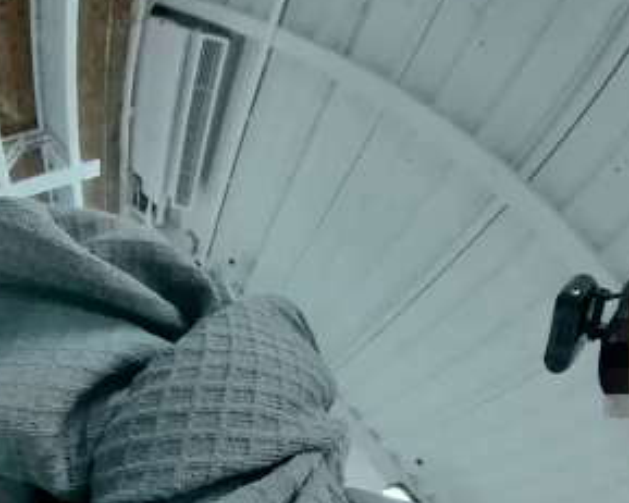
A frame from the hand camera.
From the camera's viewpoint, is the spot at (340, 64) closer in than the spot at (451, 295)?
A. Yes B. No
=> A
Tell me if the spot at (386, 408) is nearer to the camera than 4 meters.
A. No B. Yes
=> B
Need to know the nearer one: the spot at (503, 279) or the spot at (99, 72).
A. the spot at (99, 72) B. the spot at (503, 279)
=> B
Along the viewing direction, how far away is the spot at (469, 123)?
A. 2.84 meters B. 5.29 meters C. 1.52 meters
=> C
